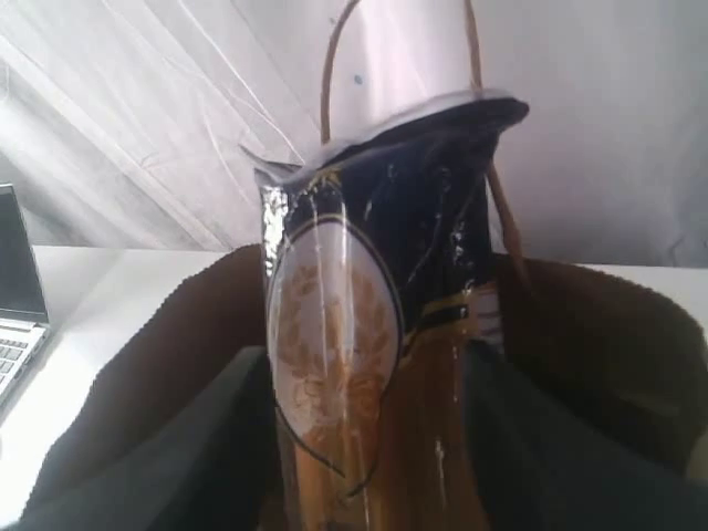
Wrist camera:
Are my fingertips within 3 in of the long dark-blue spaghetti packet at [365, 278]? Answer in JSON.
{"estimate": true}

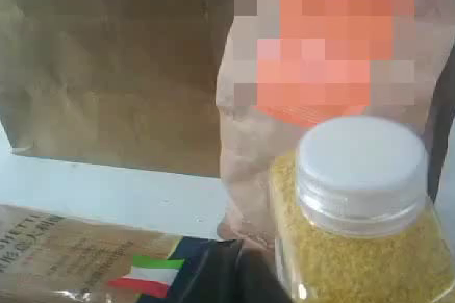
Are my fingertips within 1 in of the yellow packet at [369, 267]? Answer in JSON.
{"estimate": false}

